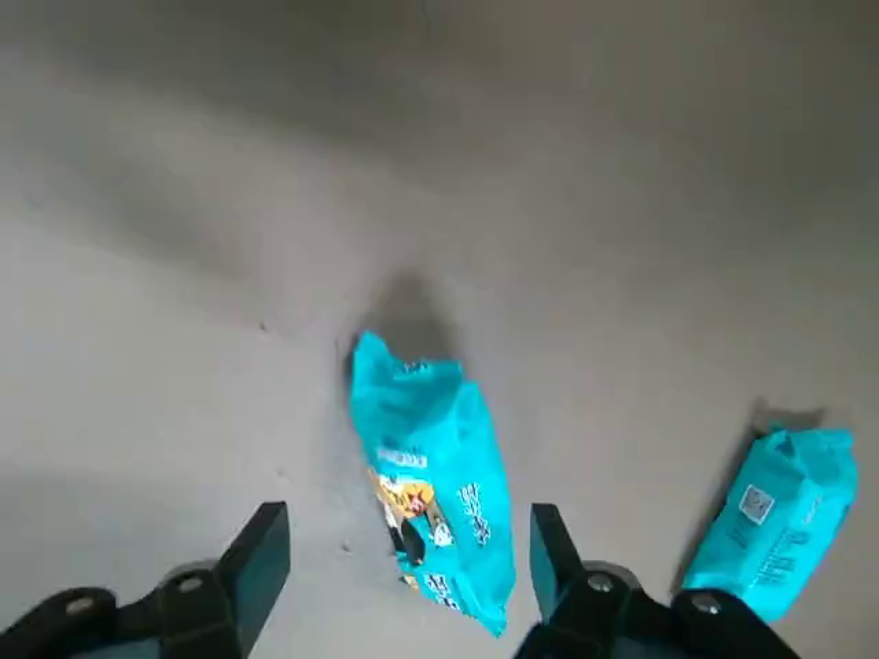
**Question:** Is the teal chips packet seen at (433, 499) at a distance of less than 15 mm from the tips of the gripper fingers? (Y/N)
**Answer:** N

